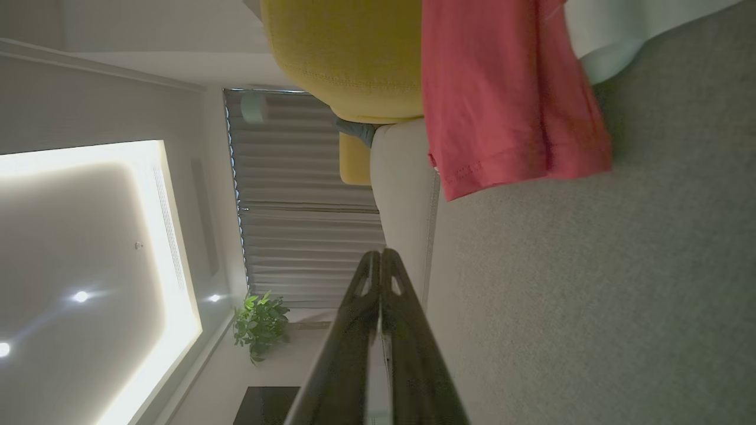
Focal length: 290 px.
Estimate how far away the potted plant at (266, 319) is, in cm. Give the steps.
True size ≈ 71.3 cm
Edges: (235, 344), (284, 306)
Size in pixels = √((284 - 235)² + (344 - 306)²) = 62 px
Distance = focal length × true size / size in pixels = 290 × 71.3 / 62 = 333.5 cm
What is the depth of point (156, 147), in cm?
268.9
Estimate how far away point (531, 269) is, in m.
0.19
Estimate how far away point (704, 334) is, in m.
0.10
